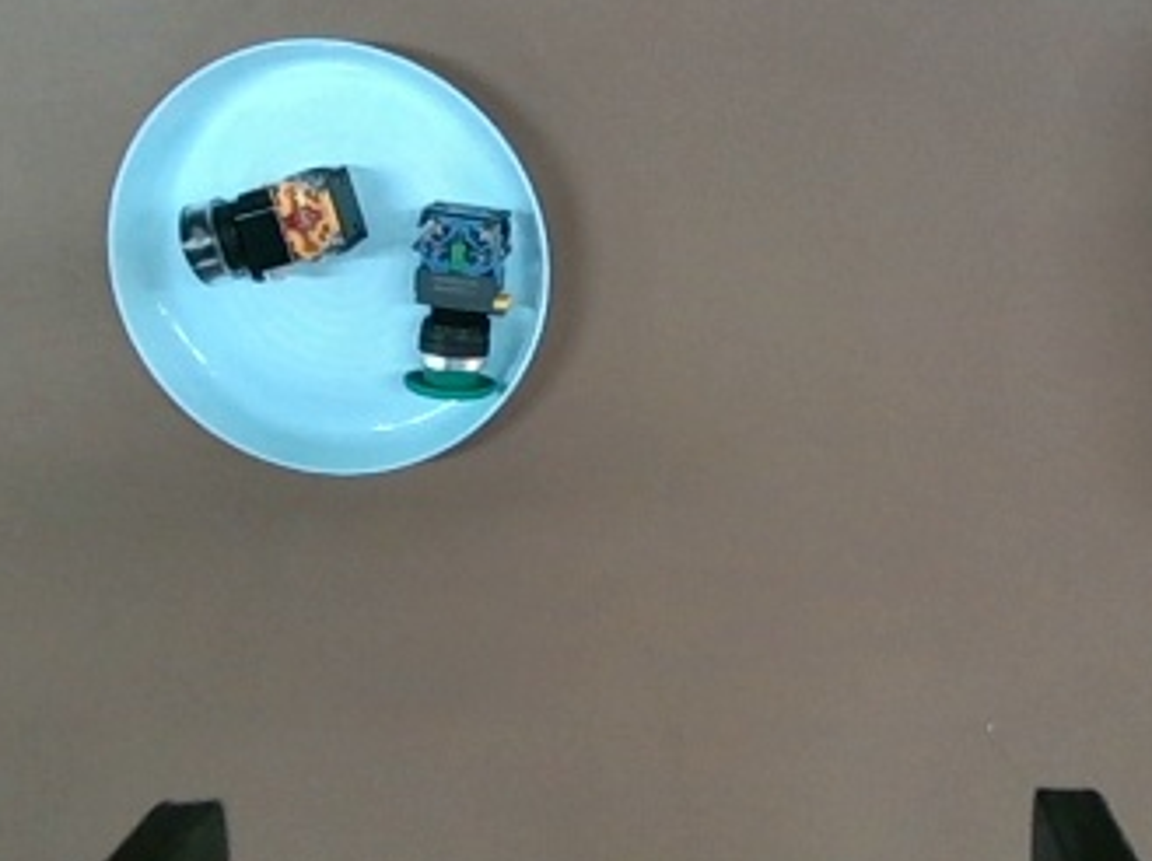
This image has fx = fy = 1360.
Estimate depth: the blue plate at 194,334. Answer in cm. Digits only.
58.3

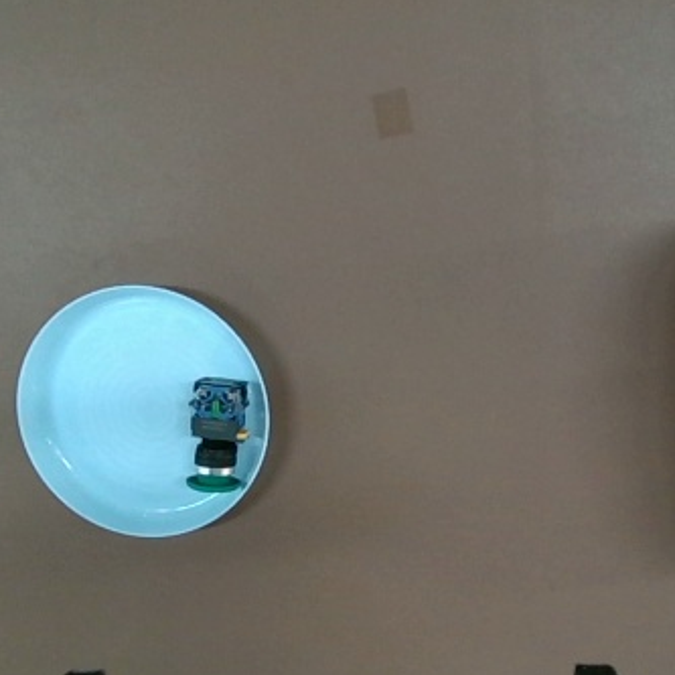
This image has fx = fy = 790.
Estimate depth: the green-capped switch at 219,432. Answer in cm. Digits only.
54.8

